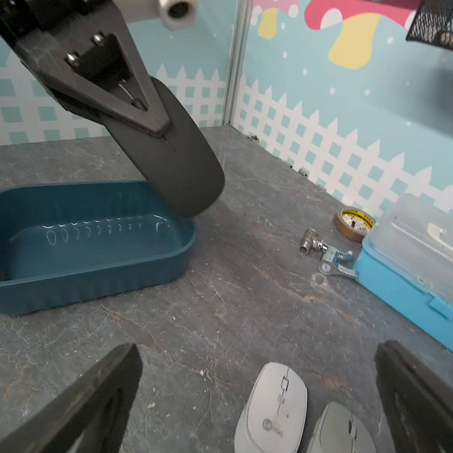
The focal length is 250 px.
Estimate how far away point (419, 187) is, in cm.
56.7
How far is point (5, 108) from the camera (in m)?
0.525
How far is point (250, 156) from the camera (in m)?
0.746
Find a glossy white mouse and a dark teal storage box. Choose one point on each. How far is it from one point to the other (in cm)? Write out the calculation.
Glossy white mouse: pixel (269, 430), depth ≈ 23.5 cm
Dark teal storage box: pixel (53, 244), depth ≈ 36.3 cm
Gap in the image plane ≈ 33.9 cm
Depth gap = 36.3 − 23.5 = 12.8 cm
Straight-line distance = √(gap in the image plane² + depth gap²) = √(33.9² + 12.8²) = 36.2 cm
